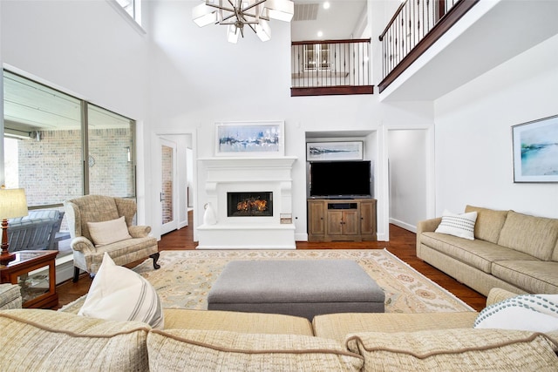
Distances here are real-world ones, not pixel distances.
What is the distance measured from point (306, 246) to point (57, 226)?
3561 mm

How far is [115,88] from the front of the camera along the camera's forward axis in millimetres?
3748

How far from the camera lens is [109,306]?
865mm

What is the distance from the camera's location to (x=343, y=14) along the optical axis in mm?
5527

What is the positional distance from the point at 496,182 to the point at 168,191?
6.03 metres

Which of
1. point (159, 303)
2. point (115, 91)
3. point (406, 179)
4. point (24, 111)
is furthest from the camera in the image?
point (406, 179)

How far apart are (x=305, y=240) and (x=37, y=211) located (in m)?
3.89

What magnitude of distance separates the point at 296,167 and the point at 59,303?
3732mm

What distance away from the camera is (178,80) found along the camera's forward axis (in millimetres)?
4652

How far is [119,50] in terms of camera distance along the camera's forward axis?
3850 mm

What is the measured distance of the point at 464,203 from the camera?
377 cm

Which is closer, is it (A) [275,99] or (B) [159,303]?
(B) [159,303]

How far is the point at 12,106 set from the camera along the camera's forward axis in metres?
2.44

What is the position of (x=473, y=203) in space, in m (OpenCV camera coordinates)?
(2.96, 0.27, 3.54)

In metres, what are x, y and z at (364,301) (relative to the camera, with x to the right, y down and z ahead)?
(0.63, 0.85, 1.71)

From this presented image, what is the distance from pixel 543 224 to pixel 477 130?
1643mm

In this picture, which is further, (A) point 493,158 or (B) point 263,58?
(B) point 263,58

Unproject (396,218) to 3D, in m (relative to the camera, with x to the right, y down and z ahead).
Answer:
(2.99, 0.82, 5.94)

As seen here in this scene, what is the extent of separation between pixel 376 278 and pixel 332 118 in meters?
3.02

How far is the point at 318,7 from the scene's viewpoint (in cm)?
519

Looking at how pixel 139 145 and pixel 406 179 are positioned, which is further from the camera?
pixel 406 179

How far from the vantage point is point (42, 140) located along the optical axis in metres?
2.77

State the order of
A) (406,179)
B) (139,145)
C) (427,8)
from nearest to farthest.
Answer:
(427,8) → (139,145) → (406,179)
